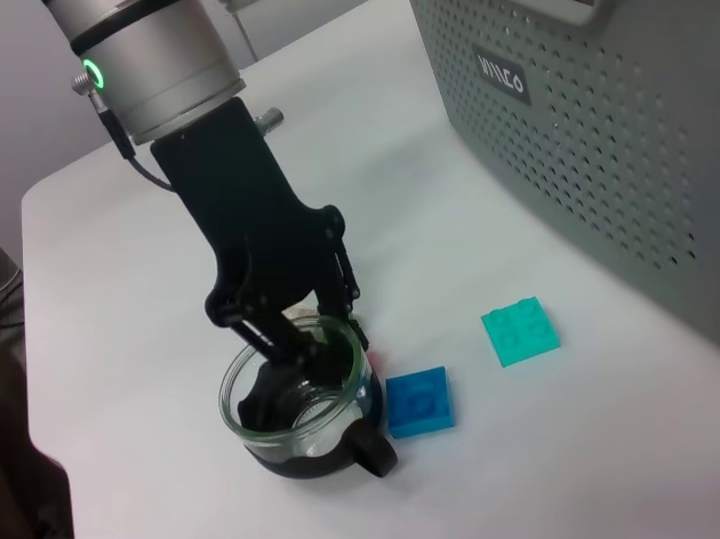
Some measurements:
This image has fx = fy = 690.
Q1. How far is the cup @ 295,397 from where the picture was taken? I need it in mm. A rough figure will do. Just the number.
A1. 358

Q2. Which is nearer in depth, point 540,338 or point 633,110?
A2. point 633,110

Q3. Give me the range from the camera to point 664,529. I need it in mm. A rough figure will do. Just the number.
A3. 276

Q4. Compute the depth of point 481,222 in camera coordinates. I need it in mm. A rough figure will do. Just the number.
A4. 451

